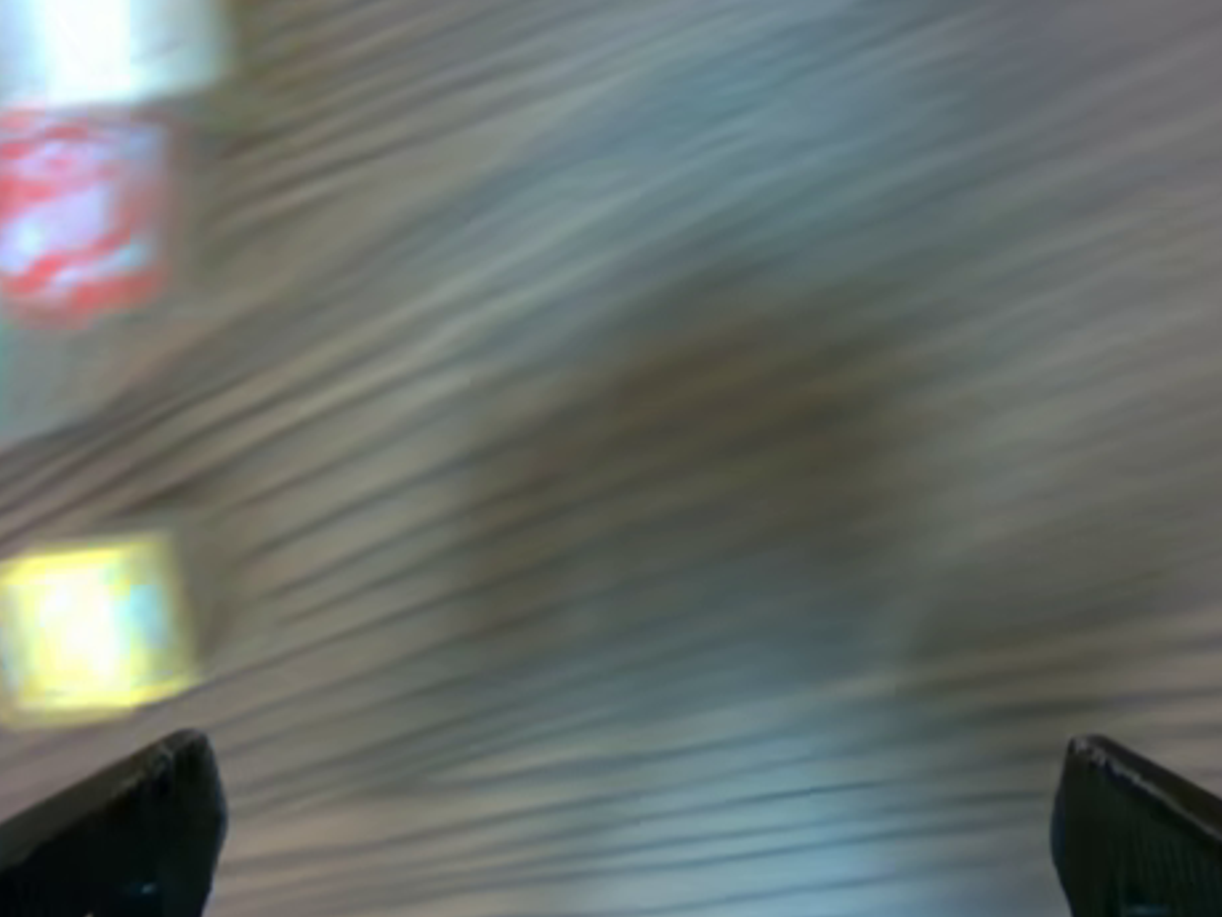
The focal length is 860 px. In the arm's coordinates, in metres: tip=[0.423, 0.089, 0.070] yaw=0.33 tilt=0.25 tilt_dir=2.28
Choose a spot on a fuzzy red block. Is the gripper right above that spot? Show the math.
Fuzzy red block: at (51, 205)
Spot straight below the gripper: (670, 567)
Gap right in the picture ≈ -0.099 m
Gap up in the picture ≈ 0.067 m
Picture right, in the arm's axes = (cos(yaw), sin(yaw)) = (cos(0.33), sin(0.33)) = (0.946, 0.324)
Picture up, in the arm's axes = (-sin(yaw), cos(yaw)) = (-0.324, 0.946)
Move = gap right × picture right + gap up × picture up = -0.099 × (0.946, 0.324) + 0.067 × (-0.324, 0.946) = (-0.115, 0.031) m
Target = tip + move = (0.423, 0.089) + (-0.115, 0.031) = (0.308, 0.120) m
Length of the move = √((-0.115)² + 0.031²) = 0.119 m
Lined up (within 0.02 m)? 0.119 ≥ 0.02, so no
